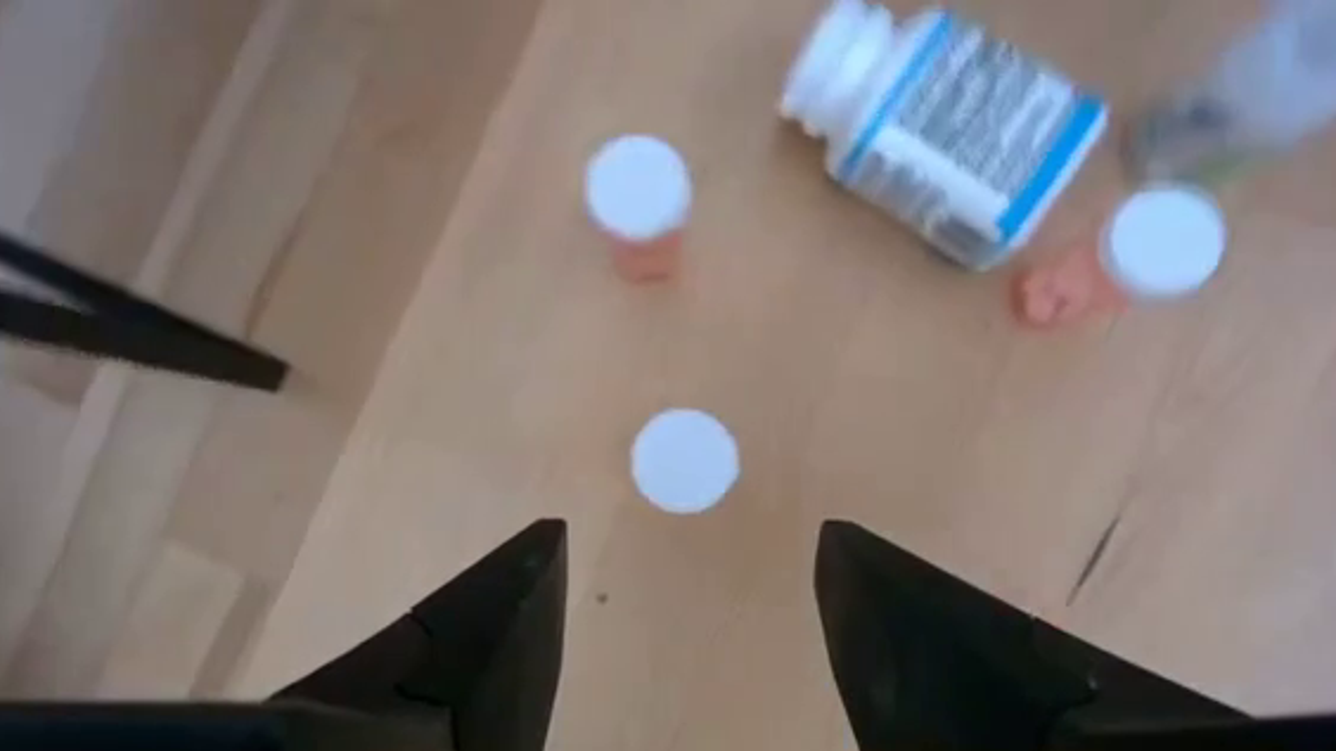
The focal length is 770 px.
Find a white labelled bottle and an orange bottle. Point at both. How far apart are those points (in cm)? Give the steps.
White labelled bottle: at (948, 103), depth: about 21.3 cm
Orange bottle: at (683, 458), depth: about 19.0 cm
Offset across the image: about 12.5 cm
Depth offset = 21.3 - 19.0 = 2.3 cm
Total distance = sqrt(offset across the image^2 + depth offset^2) = sqrt(12.5^2 + 2.3^2) = 12.7 cm
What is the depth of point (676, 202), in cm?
19.5
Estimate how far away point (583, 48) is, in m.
0.259
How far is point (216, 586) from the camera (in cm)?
25.8
